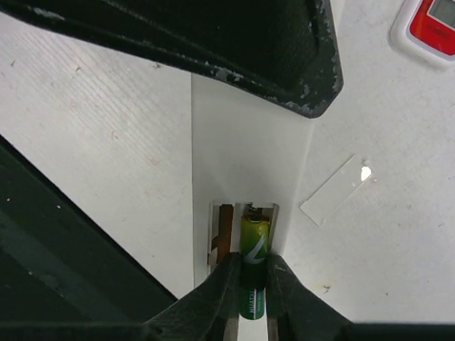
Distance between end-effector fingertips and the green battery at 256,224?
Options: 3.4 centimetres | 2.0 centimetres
2.0 centimetres
